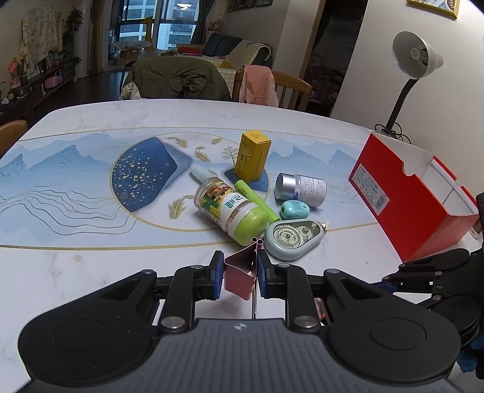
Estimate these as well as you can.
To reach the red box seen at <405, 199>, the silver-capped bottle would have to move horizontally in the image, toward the right.
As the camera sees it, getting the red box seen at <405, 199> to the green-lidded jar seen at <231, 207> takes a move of 26.7 centimeters left, 0.9 centimeters down and 4.3 centimeters back.
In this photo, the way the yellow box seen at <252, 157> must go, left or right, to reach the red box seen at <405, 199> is right.
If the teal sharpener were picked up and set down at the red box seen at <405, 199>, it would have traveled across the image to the right.
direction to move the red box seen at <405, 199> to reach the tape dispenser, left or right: left
